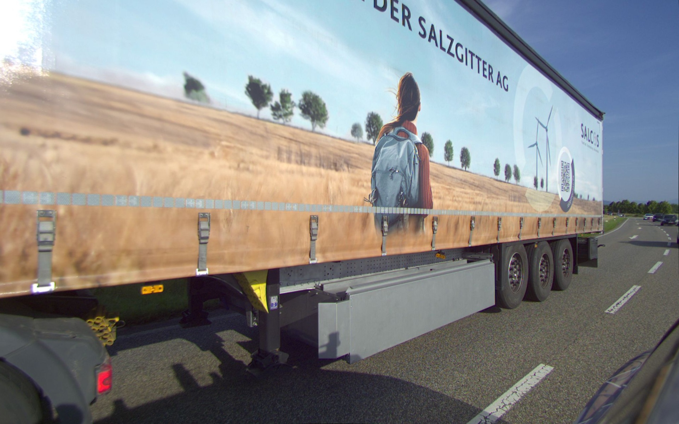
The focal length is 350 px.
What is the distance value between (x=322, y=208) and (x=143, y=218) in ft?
3.73

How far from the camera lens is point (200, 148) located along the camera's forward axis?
238 cm

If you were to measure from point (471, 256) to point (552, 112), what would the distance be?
3.04 metres

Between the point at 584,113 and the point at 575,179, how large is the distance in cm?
154

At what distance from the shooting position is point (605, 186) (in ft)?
29.3

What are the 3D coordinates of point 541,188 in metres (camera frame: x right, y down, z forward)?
(3.32, -0.30, 5.66)

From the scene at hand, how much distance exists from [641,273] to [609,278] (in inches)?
55.3

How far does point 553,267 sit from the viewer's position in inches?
248

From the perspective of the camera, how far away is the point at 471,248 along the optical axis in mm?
5044

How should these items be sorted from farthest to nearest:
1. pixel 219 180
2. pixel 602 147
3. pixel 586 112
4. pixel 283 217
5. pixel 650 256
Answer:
pixel 650 256 > pixel 602 147 > pixel 586 112 > pixel 283 217 > pixel 219 180

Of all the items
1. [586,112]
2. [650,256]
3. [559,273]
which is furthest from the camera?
[650,256]

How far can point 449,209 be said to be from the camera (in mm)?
3650

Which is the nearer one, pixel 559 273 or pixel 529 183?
pixel 529 183

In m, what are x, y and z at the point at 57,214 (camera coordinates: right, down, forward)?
(-1.42, 0.03, 1.80)

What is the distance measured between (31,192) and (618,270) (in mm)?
11715

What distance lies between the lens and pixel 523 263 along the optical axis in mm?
5415

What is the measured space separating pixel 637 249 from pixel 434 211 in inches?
638

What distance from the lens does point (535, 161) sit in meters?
5.50

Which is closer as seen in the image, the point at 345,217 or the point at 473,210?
the point at 345,217

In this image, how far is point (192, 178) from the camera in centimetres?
229

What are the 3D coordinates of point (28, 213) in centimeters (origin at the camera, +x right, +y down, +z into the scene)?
(-149, 3, 171)

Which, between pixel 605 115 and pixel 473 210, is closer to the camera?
pixel 473 210

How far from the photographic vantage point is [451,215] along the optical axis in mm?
4151
